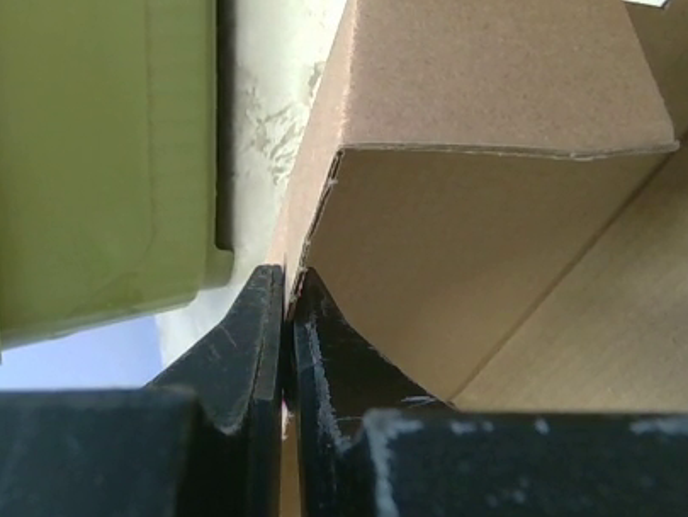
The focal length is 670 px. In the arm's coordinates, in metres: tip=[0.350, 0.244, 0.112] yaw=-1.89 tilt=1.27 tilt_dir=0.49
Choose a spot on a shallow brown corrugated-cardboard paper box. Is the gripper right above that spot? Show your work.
Shallow brown corrugated-cardboard paper box: at (495, 208)
Going straight down, the gripper lands at: (440, 263)
Error right in the image ≈ 0.009 m
Error up in the image ≈ 0.015 m
Image right, in the arm's axes = (cos(yaw), sin(yaw)) = (cos(-1.89), sin(-1.89)) = (-0.314, -0.949)
Image up, in the arm's axes = (-sin(yaw), cos(yaw)) = (0.949, -0.314)
Move = error right * image right + error up * image up = 0.009 * (-0.314, -0.949) + 0.015 * (0.949, -0.314) = (0.011, -0.013) m
Goal = tip + move = (0.350, 0.244) + (0.011, -0.013) = (0.361, 0.231) m
Distance to move = sqrt(0.011^2 + (-0.013)^2) = 0.017 m
Lined up (within 0.02 m)? 0.017 < 0.02, so yes
